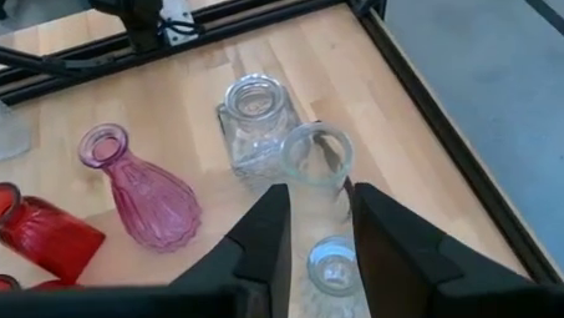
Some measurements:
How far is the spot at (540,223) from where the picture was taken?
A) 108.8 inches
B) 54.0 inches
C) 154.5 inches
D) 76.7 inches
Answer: B
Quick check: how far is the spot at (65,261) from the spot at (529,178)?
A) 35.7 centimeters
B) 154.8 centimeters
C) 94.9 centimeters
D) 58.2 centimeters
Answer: B
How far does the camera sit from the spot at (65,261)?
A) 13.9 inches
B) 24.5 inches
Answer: A
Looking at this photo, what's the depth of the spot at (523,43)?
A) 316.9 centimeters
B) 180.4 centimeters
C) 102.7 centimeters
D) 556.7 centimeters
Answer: B
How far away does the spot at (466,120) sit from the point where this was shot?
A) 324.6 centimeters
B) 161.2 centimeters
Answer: B
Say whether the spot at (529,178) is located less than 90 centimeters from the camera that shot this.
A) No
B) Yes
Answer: A
